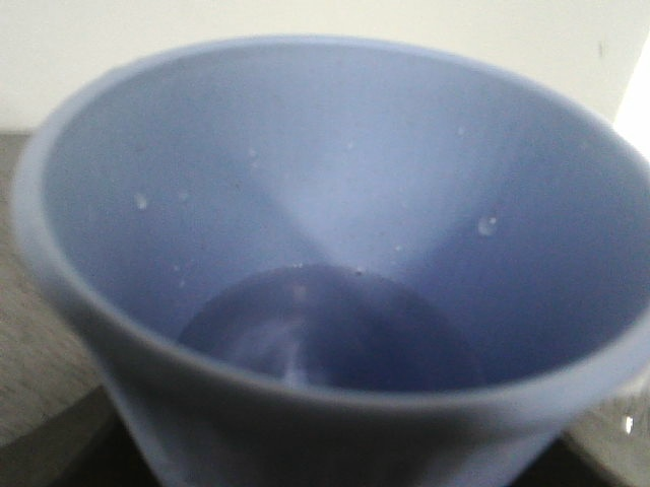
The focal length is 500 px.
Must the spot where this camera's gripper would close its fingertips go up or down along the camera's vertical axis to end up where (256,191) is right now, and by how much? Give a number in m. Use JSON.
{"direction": "up", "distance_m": 0.040}

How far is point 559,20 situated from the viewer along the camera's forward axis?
0.349 m

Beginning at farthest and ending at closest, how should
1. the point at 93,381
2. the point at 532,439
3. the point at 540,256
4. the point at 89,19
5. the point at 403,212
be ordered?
the point at 89,19, the point at 93,381, the point at 403,212, the point at 540,256, the point at 532,439

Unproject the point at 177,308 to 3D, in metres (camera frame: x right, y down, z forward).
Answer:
(-0.030, 0.016, 0.105)

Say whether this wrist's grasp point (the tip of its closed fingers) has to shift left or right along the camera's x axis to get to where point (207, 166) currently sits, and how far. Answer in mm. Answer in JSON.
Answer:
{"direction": "left", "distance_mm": 25}

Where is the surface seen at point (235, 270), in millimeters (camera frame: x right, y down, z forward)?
(-20, 9, 115)

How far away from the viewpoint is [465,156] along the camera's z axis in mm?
94

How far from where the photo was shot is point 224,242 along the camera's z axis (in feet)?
0.357

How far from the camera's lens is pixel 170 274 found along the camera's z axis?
0.100 meters

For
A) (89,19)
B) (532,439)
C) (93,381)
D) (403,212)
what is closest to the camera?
(532,439)

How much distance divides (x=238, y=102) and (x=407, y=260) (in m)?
0.049

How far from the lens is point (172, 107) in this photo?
87mm

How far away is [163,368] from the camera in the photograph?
0.054 meters

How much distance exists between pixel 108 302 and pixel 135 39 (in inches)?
11.46

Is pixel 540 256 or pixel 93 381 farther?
pixel 93 381

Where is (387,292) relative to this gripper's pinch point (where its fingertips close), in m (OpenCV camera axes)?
(0.012, -0.018, 0.001)

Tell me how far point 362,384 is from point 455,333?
0.024 meters

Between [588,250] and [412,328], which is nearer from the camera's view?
[588,250]

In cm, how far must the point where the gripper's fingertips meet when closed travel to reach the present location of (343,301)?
1.6

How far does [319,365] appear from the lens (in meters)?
0.115

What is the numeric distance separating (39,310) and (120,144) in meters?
0.180

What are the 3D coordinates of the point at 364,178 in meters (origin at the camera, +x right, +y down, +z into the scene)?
(0.009, -0.011, 0.105)

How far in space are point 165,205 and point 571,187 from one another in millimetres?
69

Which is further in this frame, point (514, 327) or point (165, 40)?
point (165, 40)

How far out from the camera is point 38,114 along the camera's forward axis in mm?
345

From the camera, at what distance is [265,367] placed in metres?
0.111
